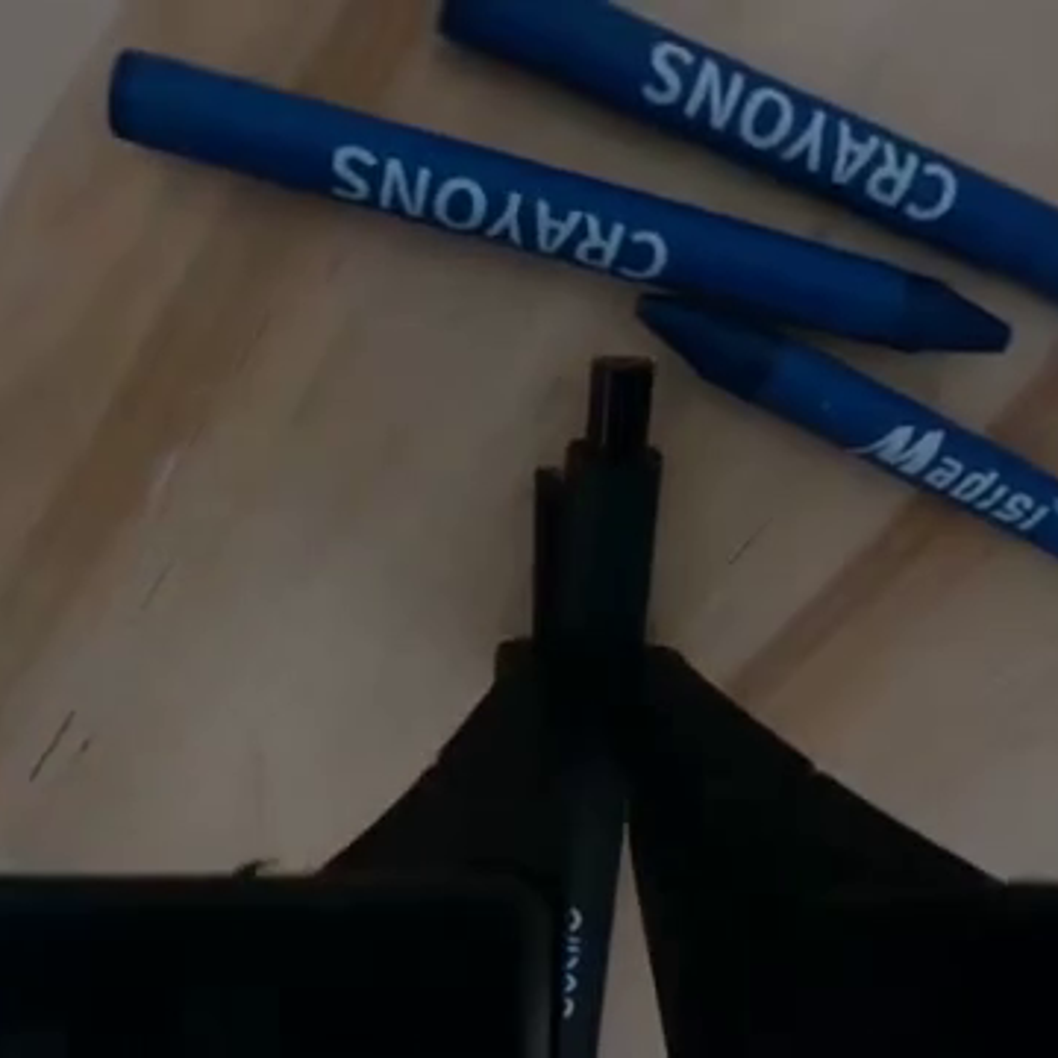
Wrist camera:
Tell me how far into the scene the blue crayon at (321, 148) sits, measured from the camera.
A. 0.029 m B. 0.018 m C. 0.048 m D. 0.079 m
D

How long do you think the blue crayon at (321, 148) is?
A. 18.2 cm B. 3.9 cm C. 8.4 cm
C

